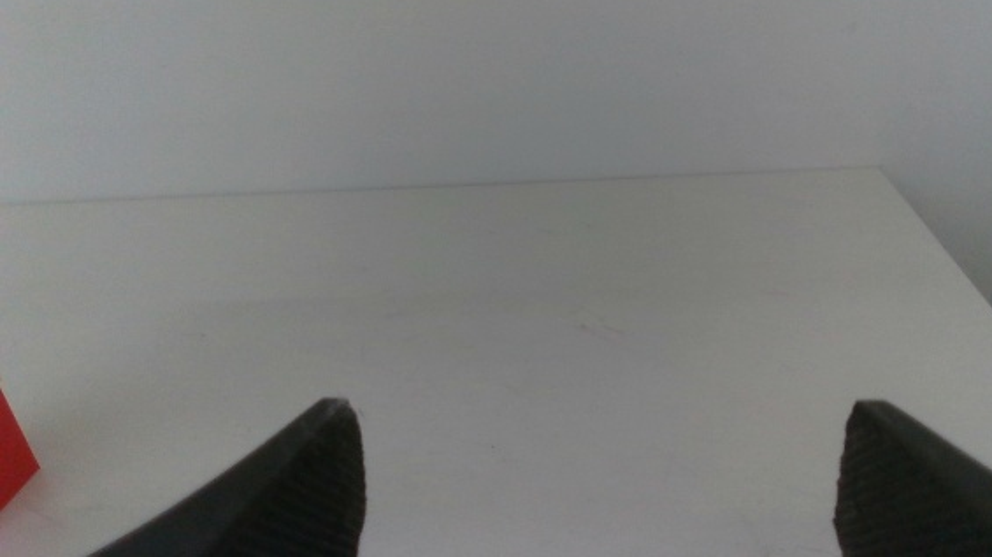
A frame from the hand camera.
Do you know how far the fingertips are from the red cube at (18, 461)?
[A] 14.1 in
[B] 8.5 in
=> [A] 14.1 in
